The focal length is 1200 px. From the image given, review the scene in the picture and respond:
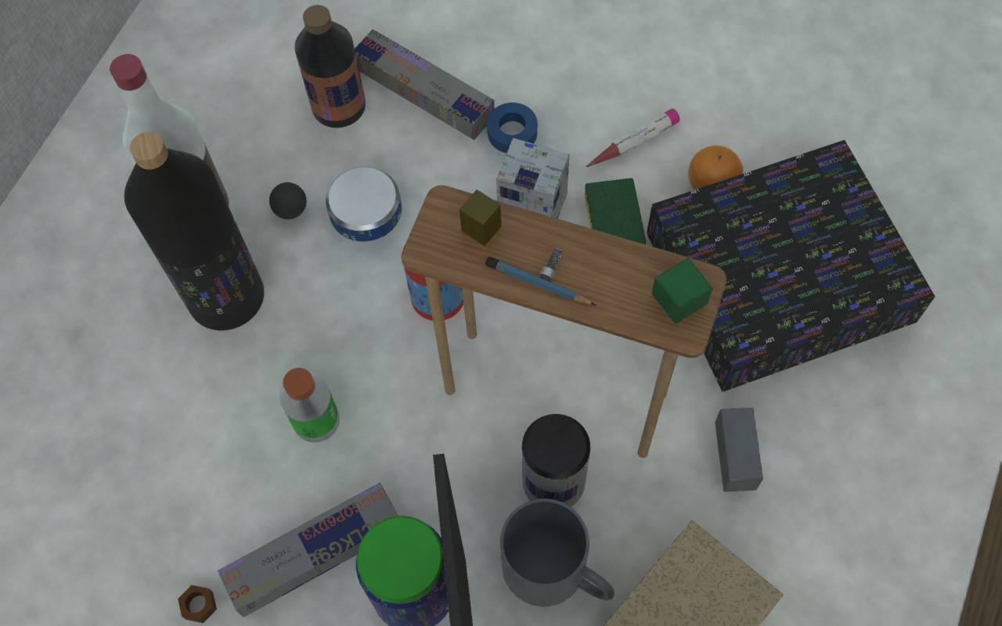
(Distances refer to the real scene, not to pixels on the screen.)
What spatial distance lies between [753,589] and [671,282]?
0.336 m

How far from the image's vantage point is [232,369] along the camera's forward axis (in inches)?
52.11

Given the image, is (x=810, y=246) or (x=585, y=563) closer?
(x=585, y=563)

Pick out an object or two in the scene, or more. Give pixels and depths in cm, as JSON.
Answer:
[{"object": "bottle", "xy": [329, 69], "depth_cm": 134.9}, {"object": "cube", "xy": [682, 290], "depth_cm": 98.2}]

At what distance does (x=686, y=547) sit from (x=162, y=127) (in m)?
0.659

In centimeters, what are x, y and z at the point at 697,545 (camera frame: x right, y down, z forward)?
(18.8, 22.3, 115.0)

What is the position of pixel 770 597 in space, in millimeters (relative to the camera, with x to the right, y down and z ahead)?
(253, 267, 1128)

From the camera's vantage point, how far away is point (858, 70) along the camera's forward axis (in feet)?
4.833

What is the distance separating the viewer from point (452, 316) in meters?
1.344

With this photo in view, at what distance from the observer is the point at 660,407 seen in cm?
113.4

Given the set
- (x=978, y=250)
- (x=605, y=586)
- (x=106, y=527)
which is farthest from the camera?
(x=978, y=250)

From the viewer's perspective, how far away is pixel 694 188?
4.520 feet

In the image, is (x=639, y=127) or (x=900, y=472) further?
(x=639, y=127)

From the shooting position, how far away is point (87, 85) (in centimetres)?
148.7

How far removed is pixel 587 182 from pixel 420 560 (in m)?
0.531

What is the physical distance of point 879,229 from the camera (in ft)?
4.274

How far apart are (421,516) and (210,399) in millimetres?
269

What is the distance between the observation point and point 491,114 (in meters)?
1.434
